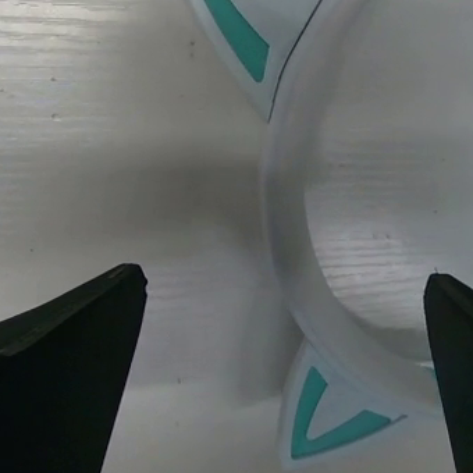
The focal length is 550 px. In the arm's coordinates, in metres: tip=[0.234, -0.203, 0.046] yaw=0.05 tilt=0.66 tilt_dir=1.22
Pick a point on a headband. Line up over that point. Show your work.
Headband: pixel (287, 180)
Where the gripper would land: (252, 236)
Offset right in the image ≈ 0.012 m
Offset up in the image ≈ 0.018 m
Image right, in the arm's axes = (cos(yaw), sin(yaw)) = (cos(0.05), sin(0.05)) = (0.999, 0.050)
Image up, in the arm's axes = (-sin(yaw), cos(yaw)) = (-0.050, 0.999)
Move = offset right × image right + offset up × image up = 0.012 × (0.999, 0.050) + 0.018 × (-0.050, 0.999) = (0.011, 0.019) m
Goal = tip + move = (0.234, -0.203) + (0.011, 0.019) = (0.245, -0.184) m
Distance to move = √(0.011² + 0.019²) = 0.022 m
Lined up before moving (within 0.02 m)? 0.022 ≥ 0.02, so no
